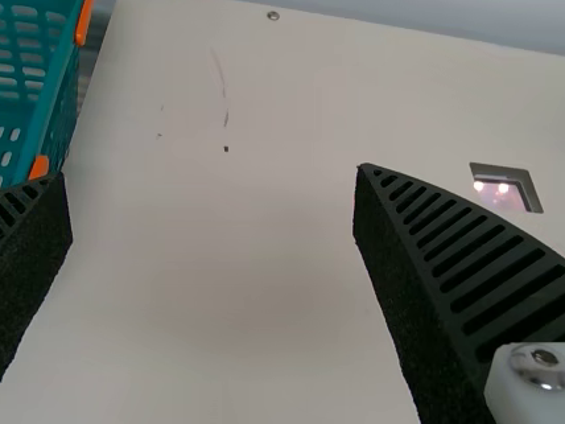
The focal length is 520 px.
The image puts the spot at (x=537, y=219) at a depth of 18.5 inches.
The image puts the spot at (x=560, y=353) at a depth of 2.9 inches.
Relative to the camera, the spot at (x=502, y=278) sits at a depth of 3.7 inches.
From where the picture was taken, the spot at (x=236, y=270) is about 14.9 inches away.
